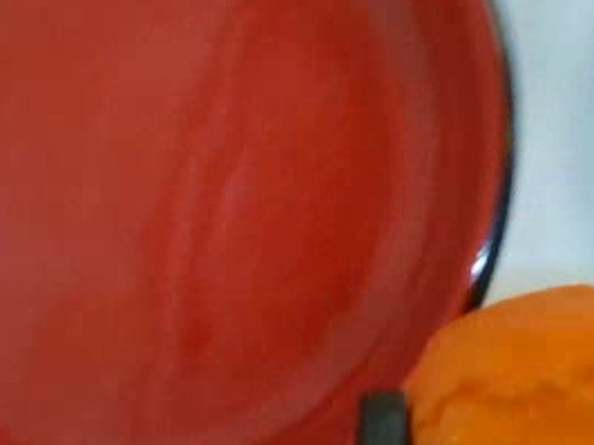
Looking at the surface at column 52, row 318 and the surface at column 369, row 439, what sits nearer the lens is the surface at column 369, row 439.
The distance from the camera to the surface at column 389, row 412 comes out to 16.9cm.
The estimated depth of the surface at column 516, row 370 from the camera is 16.3cm.
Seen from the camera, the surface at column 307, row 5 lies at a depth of 39.5cm.
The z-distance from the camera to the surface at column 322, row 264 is 38.8cm.
